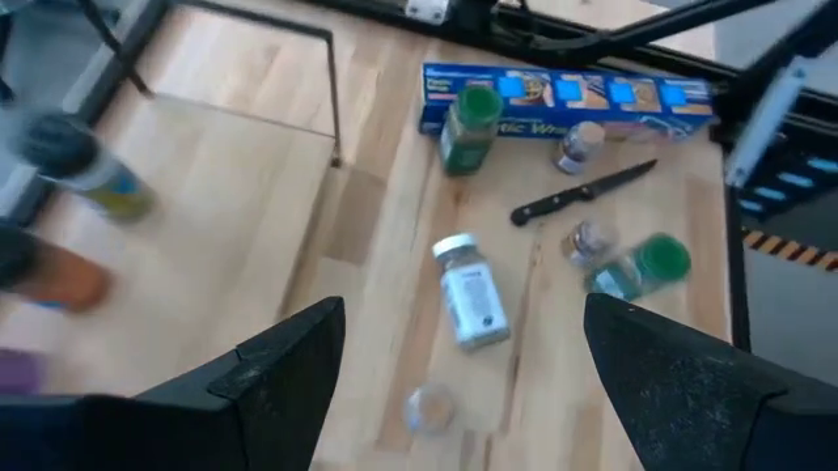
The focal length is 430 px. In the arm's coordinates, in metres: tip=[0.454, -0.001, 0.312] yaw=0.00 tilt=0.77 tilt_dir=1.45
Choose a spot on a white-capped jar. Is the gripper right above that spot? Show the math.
White-capped jar: at (468, 291)
Where the gripper would land: (396, 395)
Gap right in the image ≈ 0.062 m
Gap up in the image ≈ 0.089 m
Image right, in the arm's axes = (cos(yaw), sin(yaw)) = (cos(0.00), sin(0.00)) = (1.000, 0.000)
Image up, in the arm's axes = (-sin(yaw), cos(yaw)) = (0.000, 1.000)
Move = gap right × image right + gap up × image up = 0.062 × (1.000, 0.000) + 0.089 × (0.000, 1.000) = (0.062, 0.089) m
Target = tip + move = (0.454, -0.001) + (0.062, 0.089) = (0.516, 0.088) m
Distance to move = √(0.062² + 0.089²) = 0.108 m
Lined up (within 0.02 m)? 0.108 ≥ 0.02, so no
